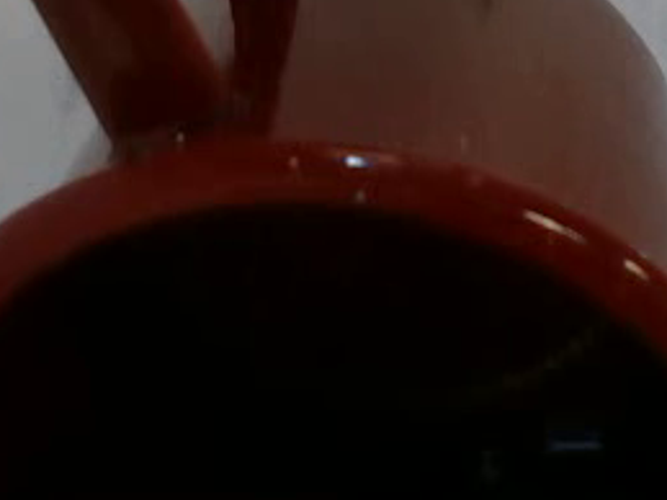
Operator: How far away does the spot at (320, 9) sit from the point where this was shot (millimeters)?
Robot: 157 millimeters
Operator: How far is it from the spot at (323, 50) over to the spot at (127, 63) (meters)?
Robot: 0.021 meters
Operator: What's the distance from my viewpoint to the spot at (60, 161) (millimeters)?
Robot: 294 millimeters
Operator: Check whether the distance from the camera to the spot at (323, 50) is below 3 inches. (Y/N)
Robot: N
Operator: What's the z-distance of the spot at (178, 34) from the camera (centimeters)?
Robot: 13.4 centimeters
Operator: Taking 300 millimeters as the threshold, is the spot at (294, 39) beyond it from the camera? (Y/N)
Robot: N
